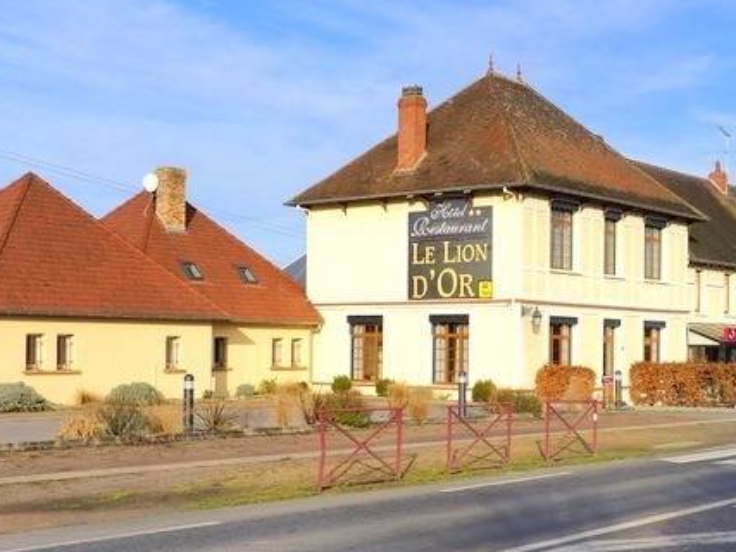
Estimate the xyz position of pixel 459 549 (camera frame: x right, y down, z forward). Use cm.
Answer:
(80, 240, 1038)

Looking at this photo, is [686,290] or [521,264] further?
[686,290]

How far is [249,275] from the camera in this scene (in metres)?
41.8

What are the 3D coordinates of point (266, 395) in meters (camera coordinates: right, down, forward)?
(-3.08, 3.65, 36.56)

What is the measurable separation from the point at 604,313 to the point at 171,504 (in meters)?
24.6

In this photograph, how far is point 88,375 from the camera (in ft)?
109

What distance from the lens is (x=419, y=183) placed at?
36.7 m

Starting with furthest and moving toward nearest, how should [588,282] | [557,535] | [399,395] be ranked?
[588,282] > [399,395] > [557,535]

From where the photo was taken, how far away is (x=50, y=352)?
107ft

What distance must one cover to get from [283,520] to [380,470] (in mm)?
4290

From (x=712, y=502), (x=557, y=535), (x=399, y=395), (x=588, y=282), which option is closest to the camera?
(x=557, y=535)

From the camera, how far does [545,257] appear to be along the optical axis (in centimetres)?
3496

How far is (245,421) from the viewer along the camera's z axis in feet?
79.1

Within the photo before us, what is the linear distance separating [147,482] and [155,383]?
19174 mm

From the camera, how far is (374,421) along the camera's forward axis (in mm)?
24324

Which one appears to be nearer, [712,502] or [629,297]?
[712,502]

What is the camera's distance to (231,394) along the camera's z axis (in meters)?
38.1

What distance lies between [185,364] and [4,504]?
21893mm

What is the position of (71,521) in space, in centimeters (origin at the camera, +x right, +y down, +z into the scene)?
(-317, 264, 1302)

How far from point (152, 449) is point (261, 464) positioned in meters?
2.73

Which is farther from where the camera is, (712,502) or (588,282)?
(588,282)

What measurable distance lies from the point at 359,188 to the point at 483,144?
455 centimetres

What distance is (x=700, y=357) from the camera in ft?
140
